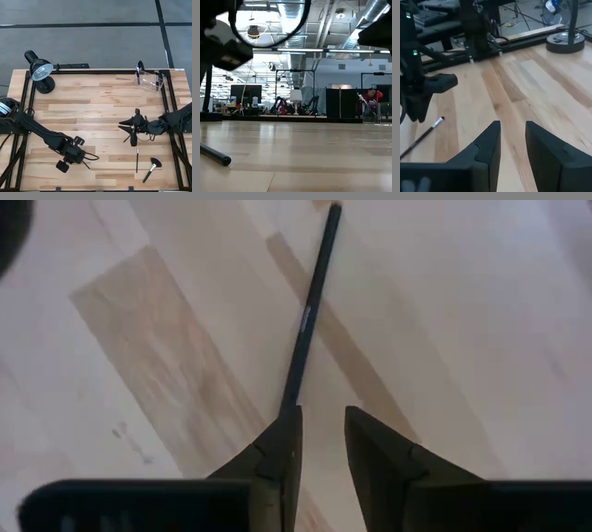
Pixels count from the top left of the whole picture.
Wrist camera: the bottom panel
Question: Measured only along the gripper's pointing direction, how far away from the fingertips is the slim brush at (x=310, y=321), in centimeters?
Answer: Approx. 4.1 centimeters.

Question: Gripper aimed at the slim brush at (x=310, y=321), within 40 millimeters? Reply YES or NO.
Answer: YES.

